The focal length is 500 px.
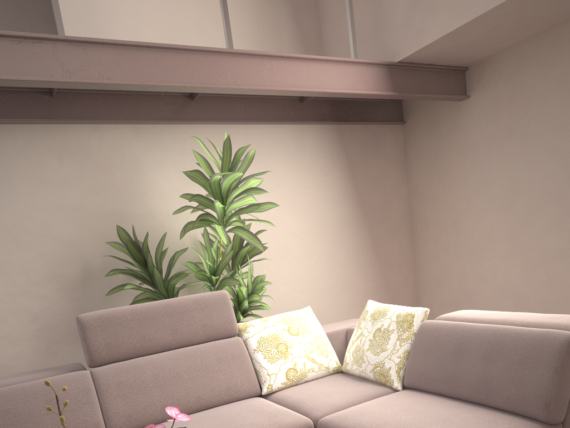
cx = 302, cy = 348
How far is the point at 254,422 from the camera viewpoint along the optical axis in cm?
224

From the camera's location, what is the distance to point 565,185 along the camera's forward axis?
327cm

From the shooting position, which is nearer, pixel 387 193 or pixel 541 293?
pixel 541 293

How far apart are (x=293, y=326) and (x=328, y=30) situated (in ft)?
8.44

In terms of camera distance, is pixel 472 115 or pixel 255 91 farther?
pixel 472 115

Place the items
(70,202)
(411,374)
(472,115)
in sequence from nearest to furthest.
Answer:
(411,374) < (70,202) < (472,115)

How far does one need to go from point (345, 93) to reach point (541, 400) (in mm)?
2331

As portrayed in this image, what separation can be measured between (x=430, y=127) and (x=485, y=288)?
1.39 m

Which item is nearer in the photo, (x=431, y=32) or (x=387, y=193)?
(x=431, y=32)

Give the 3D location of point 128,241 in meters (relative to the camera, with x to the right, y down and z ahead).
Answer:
(-1.00, -0.62, 2.93)

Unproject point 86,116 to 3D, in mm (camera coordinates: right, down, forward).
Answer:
(-1328, -1425, 3101)

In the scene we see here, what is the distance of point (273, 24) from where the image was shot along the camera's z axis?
3.77 meters

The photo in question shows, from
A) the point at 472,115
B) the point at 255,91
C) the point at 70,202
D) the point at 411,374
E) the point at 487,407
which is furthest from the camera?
the point at 472,115

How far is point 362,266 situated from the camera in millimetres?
4307

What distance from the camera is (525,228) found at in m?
3.57

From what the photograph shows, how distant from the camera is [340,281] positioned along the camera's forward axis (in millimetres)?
4212

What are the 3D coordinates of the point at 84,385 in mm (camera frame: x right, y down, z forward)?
(-999, 170, 2320)

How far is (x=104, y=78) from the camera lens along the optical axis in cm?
251

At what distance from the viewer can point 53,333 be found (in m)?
3.16

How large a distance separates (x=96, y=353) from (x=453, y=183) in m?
3.04

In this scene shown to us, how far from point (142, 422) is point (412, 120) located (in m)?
3.39

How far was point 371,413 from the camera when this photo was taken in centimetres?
215

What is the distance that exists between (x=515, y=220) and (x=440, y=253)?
78 cm
